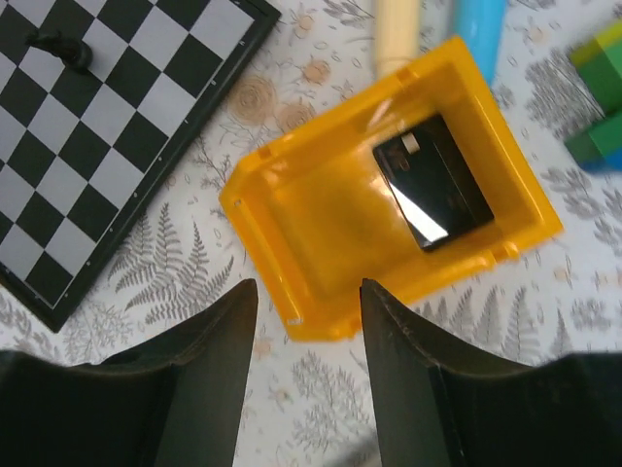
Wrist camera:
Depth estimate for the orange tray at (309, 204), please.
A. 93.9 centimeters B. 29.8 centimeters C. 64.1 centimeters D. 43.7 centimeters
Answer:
B.
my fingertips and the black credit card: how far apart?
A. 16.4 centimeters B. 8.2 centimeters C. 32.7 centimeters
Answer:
A.
